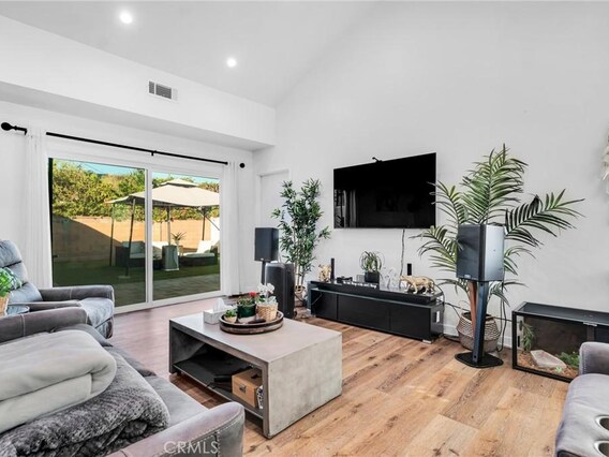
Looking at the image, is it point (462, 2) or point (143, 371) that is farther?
point (462, 2)

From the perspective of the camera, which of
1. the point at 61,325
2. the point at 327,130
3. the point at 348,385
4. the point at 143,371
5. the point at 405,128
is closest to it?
the point at 143,371

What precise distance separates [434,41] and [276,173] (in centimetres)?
286

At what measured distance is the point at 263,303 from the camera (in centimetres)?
233

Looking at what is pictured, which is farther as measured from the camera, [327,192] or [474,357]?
[327,192]

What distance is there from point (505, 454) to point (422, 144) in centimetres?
294

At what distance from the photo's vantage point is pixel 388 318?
3525 millimetres

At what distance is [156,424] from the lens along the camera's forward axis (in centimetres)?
95

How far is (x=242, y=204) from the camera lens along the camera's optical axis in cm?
564

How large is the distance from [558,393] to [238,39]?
458 centimetres

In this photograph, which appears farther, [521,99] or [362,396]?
[521,99]

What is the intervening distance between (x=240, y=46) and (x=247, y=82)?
0.58 metres

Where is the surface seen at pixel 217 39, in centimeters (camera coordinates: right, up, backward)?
(-102, 221, -397)

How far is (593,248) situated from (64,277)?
543 centimetres

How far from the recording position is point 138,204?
15.2 feet

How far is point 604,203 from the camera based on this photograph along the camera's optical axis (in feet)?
8.99

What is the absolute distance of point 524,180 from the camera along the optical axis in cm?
311

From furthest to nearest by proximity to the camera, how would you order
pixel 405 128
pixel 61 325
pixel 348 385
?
pixel 405 128, pixel 348 385, pixel 61 325

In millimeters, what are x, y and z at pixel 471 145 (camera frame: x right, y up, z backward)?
(1689, 841, -3417)

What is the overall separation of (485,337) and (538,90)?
226cm

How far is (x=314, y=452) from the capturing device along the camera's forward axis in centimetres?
170

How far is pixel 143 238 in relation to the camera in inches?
183

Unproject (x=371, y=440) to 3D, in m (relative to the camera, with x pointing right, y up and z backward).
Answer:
(0.36, -1.12, -1.79)
